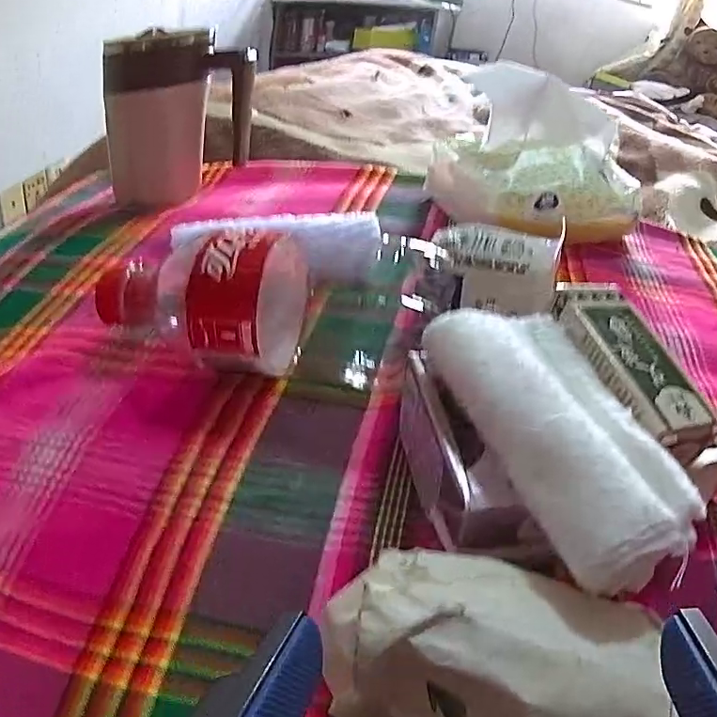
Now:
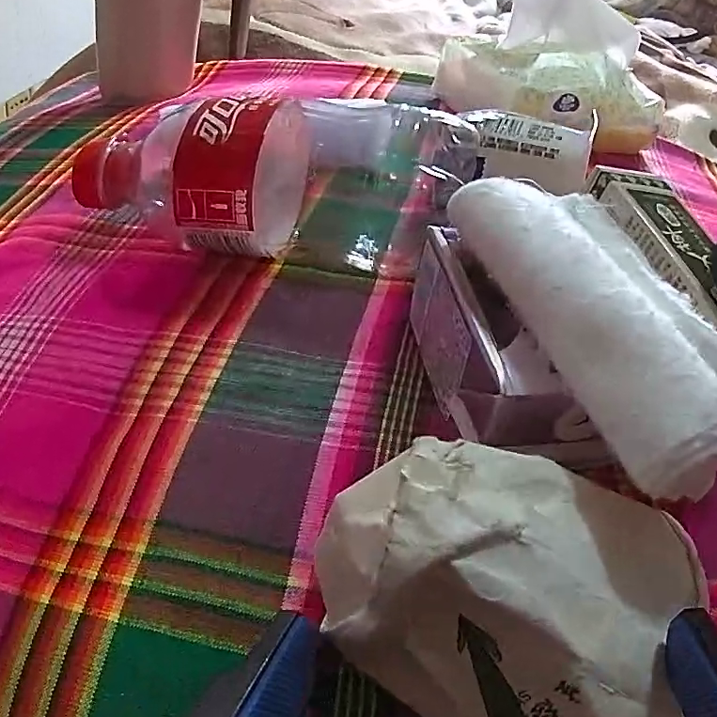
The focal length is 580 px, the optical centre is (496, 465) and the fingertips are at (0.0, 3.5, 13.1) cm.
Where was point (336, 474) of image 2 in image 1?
[337, 574]
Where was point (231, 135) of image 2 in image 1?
[235, 273]
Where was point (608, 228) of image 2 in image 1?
[564, 349]
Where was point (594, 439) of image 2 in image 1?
[546, 541]
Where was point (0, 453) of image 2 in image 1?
[48, 552]
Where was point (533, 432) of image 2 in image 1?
[498, 536]
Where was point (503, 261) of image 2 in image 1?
[467, 392]
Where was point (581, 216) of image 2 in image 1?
[539, 340]
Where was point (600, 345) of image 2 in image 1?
[547, 464]
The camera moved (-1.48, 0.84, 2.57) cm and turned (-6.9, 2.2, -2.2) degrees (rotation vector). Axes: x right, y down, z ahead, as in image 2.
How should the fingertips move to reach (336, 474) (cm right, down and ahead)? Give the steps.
Match in image 1: (337, 574)
Lens distortion: too large to triangulate
Depth by eye ≈ 14.5 cm
Right of the camera = (x − centre x) × depth / focal length = (336 − 496) × 14.5 / 580 = -4.0 cm
Down from the camera = (y − centre y) × depth / focal length = (474 − 465) × 14.5 / 580 = 0.2 cm
From the fingertips = (right, down, depth) − fingertips = (-4.0, 0.2, 14.5) − (0.0, 3.5, 13.1) = (-4.0, -3.3, 1.4) cm
Between the fingers? no
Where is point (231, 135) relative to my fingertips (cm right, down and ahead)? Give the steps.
Match in image 1: (235, 273)
Lens distortion: too large to triangulate
Depth by eye ≈ 14.7 cm
Right of the camera ≈ -8.4 cm
Down from the camera ≈ -10.4 cm
From the fingertips = (right, down, depth) − fingertips = (-8.4, -10.4, 14.7) − (0.0, 3.5, 13.1) = (-8.4, -13.9, 1.6) cm
Between the fingers? no
